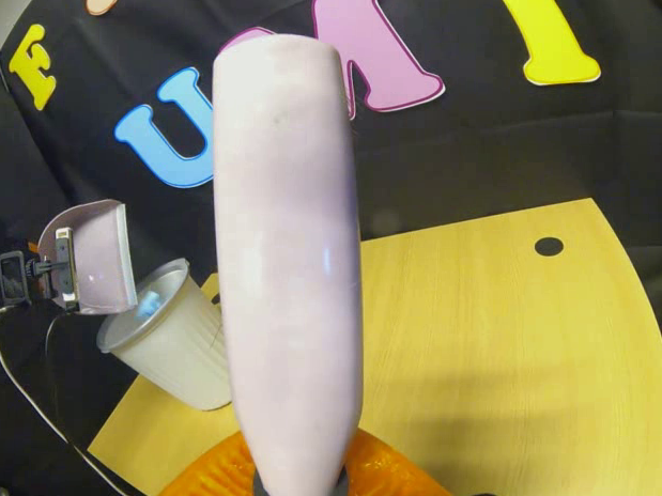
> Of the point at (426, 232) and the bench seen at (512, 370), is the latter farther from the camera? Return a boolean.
false
